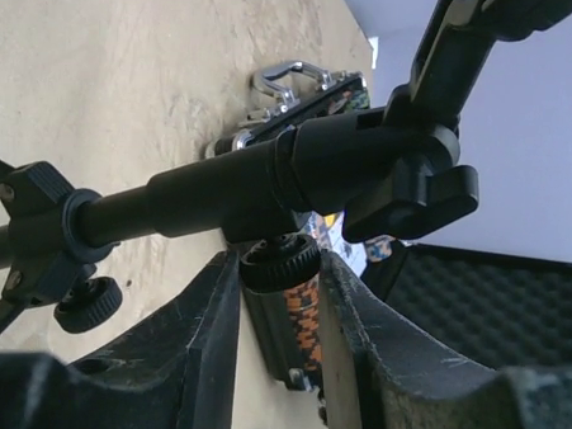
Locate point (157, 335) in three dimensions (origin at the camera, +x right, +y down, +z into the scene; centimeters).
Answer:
(-2.1, 2.0, 9.2)

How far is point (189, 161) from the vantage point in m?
0.382

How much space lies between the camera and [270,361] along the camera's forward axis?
0.435m

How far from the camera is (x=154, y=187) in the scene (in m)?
0.157

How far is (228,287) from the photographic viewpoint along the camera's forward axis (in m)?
0.121

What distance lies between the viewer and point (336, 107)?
562 mm

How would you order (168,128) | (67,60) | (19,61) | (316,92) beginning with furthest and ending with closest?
(316,92) → (168,128) → (67,60) → (19,61)

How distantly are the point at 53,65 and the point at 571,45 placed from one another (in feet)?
2.148

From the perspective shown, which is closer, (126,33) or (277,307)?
(126,33)

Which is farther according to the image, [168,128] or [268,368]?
[268,368]

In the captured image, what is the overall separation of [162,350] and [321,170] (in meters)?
0.068

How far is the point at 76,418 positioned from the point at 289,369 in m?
0.397

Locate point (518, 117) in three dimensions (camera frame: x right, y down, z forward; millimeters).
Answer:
(296, -124, 699)

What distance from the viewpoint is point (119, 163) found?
32.3cm

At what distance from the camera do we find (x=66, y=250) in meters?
0.164

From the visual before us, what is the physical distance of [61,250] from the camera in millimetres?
164

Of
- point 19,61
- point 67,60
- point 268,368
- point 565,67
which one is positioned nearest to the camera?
point 19,61

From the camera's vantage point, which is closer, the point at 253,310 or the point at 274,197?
the point at 274,197

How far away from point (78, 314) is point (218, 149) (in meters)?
0.215

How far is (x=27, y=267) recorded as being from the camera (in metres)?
0.167

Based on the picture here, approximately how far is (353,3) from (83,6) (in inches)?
21.70

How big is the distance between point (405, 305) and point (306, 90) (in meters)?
0.241

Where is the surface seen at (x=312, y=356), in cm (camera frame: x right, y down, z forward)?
(2.0, 10.9, 43.1)
